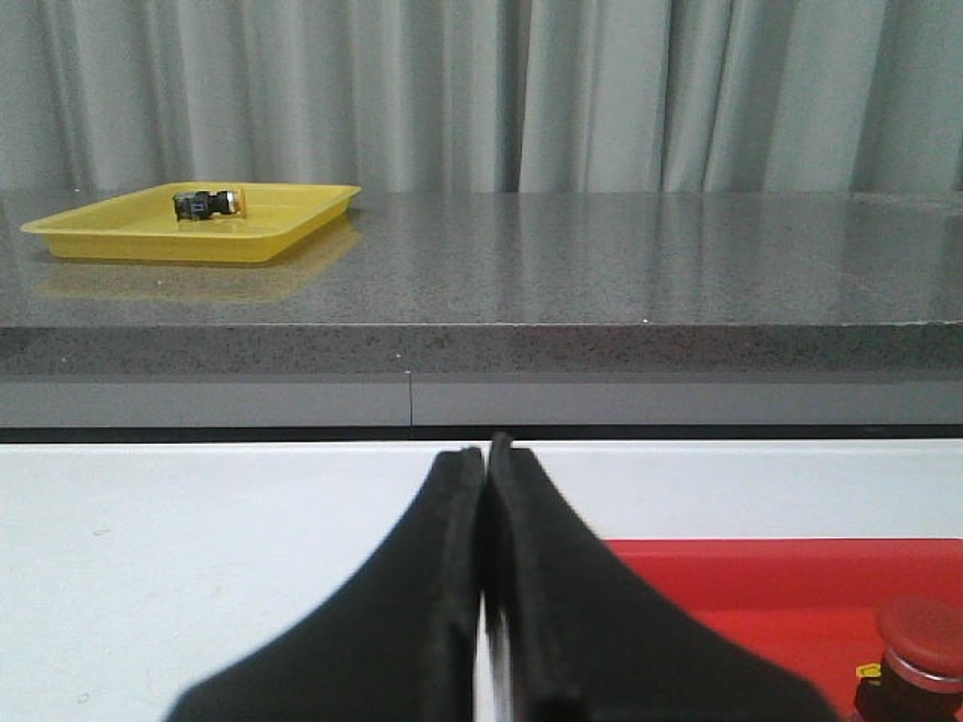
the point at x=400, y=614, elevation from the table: 22.4 centimeters.
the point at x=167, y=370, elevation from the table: 6.0 centimeters.
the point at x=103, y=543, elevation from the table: 0.0 centimeters.
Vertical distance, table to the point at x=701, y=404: 2.7 centimeters.
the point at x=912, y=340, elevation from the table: 8.5 centimeters.
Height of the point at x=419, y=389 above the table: 4.1 centimeters.
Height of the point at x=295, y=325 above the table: 9.5 centimeters.
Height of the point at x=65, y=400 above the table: 3.1 centimeters.
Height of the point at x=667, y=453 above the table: 0.0 centimeters.
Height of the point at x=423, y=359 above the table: 6.8 centimeters.
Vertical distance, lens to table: 27.4 centimeters.
